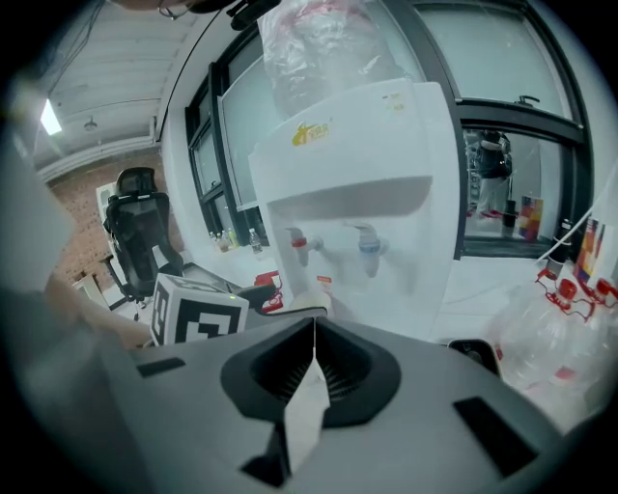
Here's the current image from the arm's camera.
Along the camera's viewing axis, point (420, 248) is 0.149 metres out.
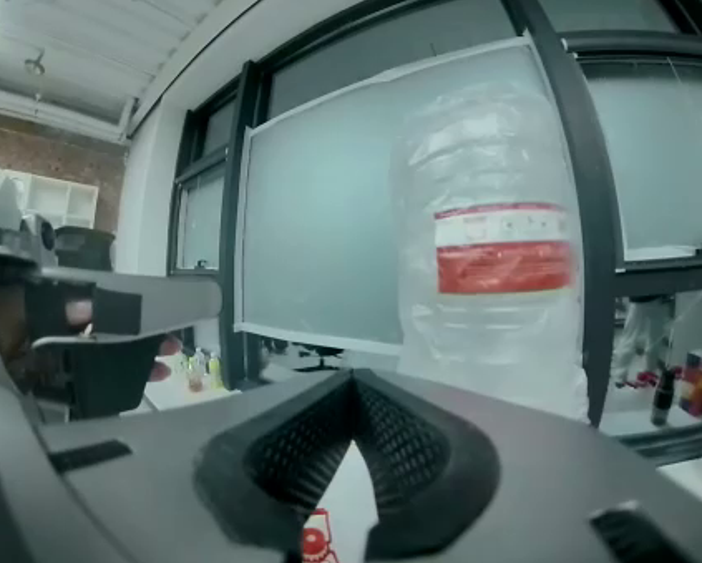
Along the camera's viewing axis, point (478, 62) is 0.696 metres out.
